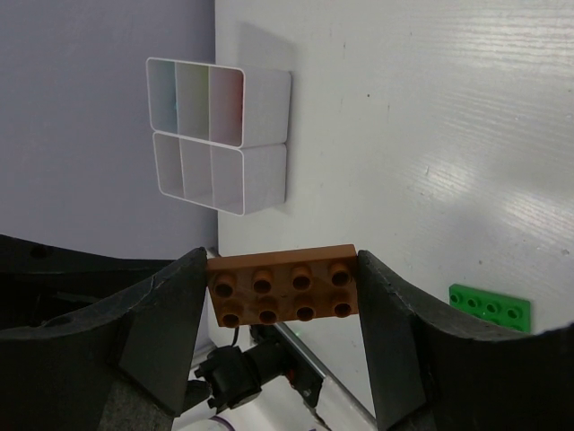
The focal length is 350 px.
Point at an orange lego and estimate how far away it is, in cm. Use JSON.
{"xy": [282, 287], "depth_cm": 14.6}
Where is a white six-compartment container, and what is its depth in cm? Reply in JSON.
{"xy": [220, 135], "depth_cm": 46.1}
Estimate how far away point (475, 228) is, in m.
0.297
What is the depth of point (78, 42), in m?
0.509
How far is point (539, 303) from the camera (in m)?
0.269
